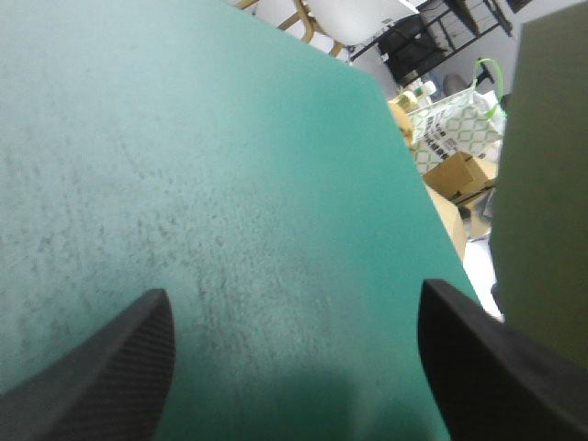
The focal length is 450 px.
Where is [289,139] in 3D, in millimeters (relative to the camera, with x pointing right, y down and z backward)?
(-1, -79, -606)

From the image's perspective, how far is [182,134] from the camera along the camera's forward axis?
0.448 meters

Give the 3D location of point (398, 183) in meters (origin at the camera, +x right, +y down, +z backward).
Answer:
(0.199, -0.027, -0.837)

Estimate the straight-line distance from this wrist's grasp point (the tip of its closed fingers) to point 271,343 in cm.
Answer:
30.9

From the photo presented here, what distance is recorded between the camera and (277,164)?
0.555 metres

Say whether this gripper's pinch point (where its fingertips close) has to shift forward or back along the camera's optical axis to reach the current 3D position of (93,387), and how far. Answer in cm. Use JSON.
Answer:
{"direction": "back", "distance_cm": 4.4}

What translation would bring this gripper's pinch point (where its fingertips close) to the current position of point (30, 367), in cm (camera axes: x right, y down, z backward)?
(-15.0, 6.5, -14.3)

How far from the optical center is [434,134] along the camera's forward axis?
2.094m

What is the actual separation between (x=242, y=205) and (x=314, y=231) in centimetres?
11.9

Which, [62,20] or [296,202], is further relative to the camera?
[296,202]

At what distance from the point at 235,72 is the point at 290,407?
0.393m

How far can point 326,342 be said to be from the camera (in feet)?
1.543

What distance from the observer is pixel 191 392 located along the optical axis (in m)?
0.330

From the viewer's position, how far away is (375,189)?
742 mm

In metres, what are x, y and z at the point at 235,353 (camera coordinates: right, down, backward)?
(-0.045, 0.128, -0.377)

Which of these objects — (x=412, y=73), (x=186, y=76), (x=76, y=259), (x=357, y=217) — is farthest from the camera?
(x=412, y=73)

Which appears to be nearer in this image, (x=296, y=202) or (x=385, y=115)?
(x=296, y=202)

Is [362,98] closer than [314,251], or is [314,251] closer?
[314,251]

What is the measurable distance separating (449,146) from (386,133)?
1293mm

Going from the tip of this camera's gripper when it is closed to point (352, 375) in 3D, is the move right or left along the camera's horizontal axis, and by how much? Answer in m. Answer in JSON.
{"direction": "right", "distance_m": 0.063}

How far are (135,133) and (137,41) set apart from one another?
0.379 ft

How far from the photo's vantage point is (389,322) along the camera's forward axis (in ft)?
1.906

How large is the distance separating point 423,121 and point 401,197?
140.2cm

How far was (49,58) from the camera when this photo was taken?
14.47 inches

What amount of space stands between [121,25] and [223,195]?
0.195 meters

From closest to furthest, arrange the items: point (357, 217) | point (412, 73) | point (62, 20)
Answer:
point (62, 20)
point (357, 217)
point (412, 73)

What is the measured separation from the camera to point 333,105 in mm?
774
